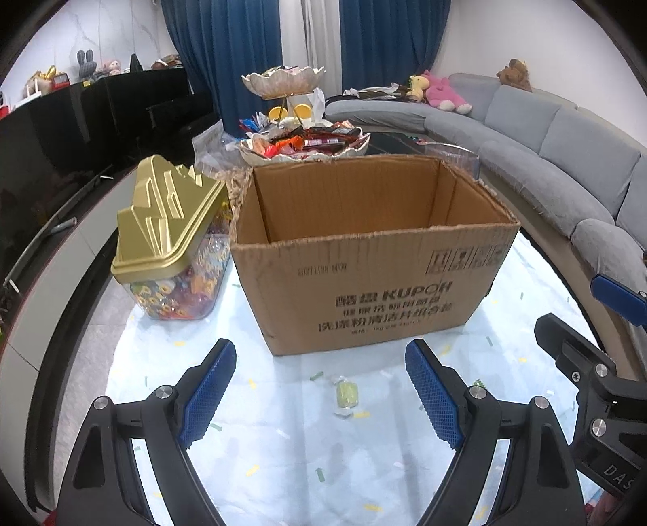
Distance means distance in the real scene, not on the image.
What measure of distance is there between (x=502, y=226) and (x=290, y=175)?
21.9 cm

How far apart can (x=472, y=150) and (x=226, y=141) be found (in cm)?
125.3

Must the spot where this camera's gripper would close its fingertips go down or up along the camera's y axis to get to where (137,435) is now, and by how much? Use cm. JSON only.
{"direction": "down", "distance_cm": 1.9}

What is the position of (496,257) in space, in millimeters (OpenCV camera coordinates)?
(155, -15, 179)

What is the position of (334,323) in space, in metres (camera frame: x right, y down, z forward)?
(0.012, 0.043, 0.218)

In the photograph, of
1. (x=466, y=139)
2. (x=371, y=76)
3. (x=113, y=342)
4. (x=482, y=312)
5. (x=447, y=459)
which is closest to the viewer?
(x=447, y=459)

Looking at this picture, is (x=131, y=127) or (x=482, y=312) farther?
(x=131, y=127)

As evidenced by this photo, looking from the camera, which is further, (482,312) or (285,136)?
(285,136)

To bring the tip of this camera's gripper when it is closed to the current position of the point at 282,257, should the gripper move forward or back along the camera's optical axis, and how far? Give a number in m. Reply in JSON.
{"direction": "forward", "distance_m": 0.026}

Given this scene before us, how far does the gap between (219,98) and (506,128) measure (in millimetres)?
2599

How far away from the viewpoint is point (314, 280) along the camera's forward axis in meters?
0.174

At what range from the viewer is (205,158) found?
422mm

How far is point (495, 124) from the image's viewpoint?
132.8cm

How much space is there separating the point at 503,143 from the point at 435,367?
140.4 cm

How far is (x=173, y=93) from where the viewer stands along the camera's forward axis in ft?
5.242

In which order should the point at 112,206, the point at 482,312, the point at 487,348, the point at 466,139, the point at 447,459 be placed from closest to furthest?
the point at 447,459
the point at 487,348
the point at 482,312
the point at 112,206
the point at 466,139

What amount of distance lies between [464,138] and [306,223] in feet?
4.532

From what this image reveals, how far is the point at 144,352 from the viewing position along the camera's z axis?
0.846 feet

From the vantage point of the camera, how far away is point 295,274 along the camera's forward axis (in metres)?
0.168

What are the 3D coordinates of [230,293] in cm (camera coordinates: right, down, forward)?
(-12.4, 2.5, 32.7)

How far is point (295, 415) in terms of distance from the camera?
21.2 cm

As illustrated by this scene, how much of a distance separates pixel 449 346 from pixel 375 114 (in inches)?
72.01

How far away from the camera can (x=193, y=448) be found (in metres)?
0.181

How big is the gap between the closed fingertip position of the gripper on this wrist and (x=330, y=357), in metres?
0.135

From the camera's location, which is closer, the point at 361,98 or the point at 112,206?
the point at 112,206

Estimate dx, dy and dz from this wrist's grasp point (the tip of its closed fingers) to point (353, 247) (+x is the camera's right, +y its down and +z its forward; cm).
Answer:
(2.1, -5.2, 2.6)

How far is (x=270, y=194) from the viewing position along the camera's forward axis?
0.275 m
